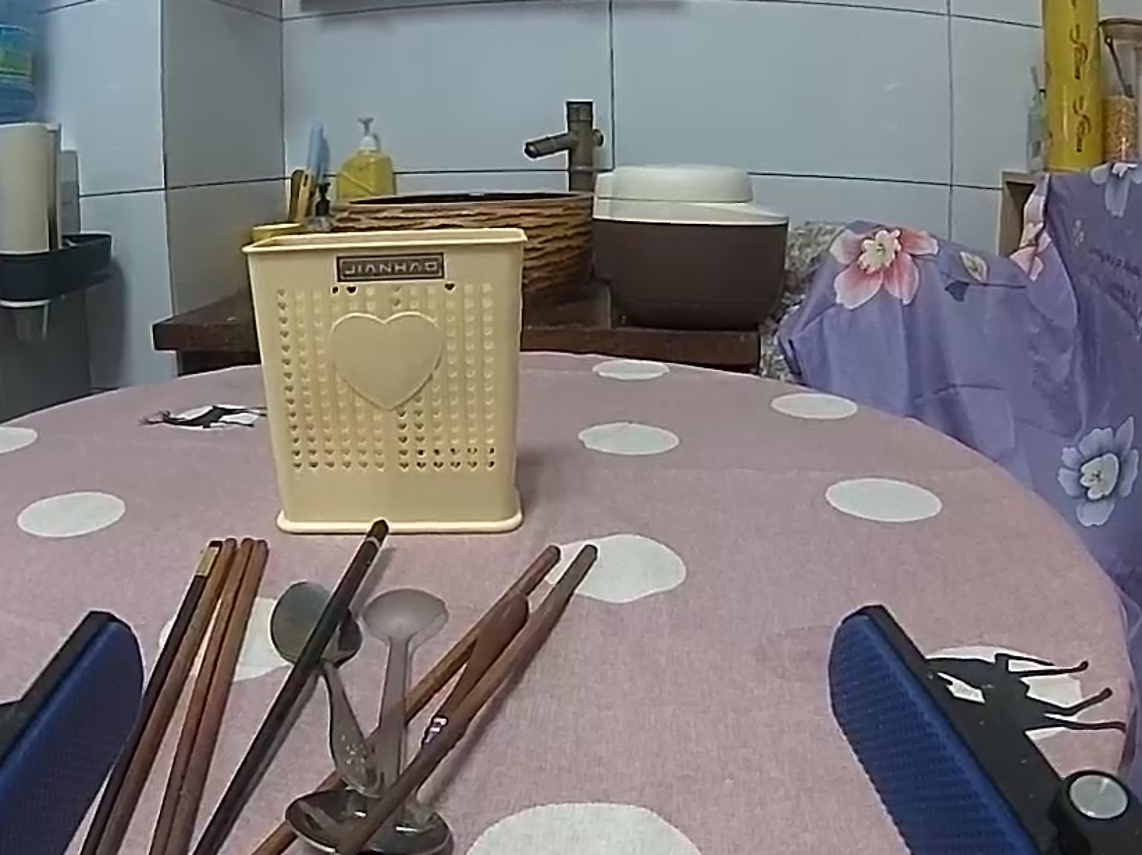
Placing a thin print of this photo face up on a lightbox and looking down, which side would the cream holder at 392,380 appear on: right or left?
Left
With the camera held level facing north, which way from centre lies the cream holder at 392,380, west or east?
West
